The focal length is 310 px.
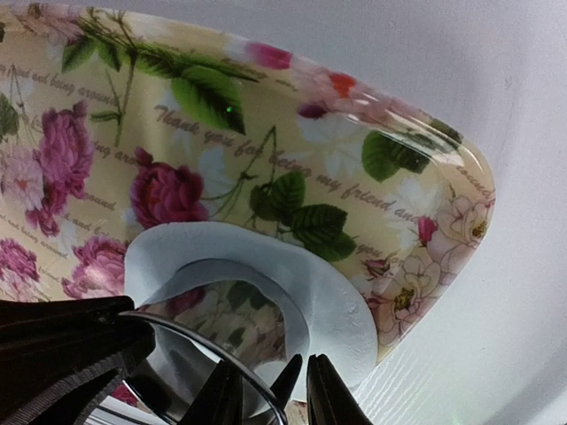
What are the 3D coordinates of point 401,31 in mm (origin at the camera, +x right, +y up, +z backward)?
(34, 49, -68)

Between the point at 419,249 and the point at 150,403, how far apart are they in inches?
4.29

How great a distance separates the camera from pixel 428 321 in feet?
0.376

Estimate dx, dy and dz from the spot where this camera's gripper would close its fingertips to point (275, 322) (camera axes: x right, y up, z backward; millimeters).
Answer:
(-3, 16, -1)

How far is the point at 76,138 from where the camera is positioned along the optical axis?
0.299 ft

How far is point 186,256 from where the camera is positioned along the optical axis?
10.4 centimetres

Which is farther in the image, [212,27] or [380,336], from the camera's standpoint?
[380,336]

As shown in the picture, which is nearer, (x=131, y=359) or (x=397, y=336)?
(x=131, y=359)

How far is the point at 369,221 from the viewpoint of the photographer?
0.309 ft

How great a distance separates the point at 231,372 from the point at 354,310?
4.8 cm

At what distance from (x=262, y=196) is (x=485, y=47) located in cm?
8.3

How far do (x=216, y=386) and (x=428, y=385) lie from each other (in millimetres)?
131

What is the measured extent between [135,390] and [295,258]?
0.074m

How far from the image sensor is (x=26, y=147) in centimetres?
9.5

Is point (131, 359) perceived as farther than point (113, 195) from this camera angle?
No

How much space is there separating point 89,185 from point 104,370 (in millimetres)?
67

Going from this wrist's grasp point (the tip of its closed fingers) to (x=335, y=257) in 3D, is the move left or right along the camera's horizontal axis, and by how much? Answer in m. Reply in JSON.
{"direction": "right", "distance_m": 0.018}

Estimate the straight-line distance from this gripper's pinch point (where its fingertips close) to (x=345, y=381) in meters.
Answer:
0.037

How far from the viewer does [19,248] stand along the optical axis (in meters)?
0.123

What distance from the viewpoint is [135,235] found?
0.349 feet

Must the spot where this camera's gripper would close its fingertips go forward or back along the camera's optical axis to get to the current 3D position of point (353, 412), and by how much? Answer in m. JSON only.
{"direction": "back", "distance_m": 0.034}

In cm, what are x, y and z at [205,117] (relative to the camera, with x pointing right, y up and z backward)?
(-2.1, 2.8, -8.5)

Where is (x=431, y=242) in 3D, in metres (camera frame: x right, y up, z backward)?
(0.050, -0.009, -0.091)

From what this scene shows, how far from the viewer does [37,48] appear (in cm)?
7.7

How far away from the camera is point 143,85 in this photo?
0.268ft
